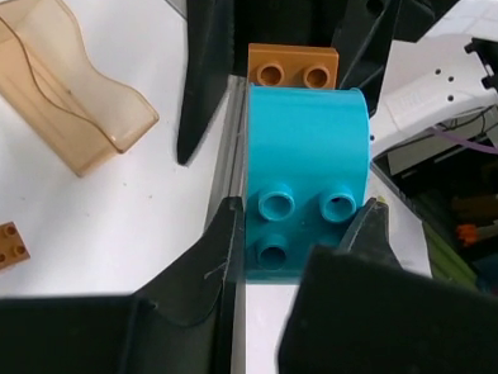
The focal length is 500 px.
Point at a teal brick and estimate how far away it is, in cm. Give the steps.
Position in the image: (304, 173)
Endpoints: (246, 184), (367, 189)
Apparent size = √((367 − 246)² + (189 − 184)²) = 121 px
True size ≈ 3.1 cm
Distance = focal length × true size / apparent size = 500 × 3.1 / 121 = 12.8 cm
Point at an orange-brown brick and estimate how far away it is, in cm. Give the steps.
Position in the image: (293, 67)
Endpoints: (249, 63), (337, 68)
Apparent size = √((337 − 249)² + (68 − 63)²) = 88 px
True size ≈ 3.1 cm
Distance = focal length × true size / apparent size = 500 × 3.1 / 88 = 17.6 cm
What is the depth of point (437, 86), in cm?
55.6
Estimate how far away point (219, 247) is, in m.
0.10
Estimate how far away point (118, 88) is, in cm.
50.5
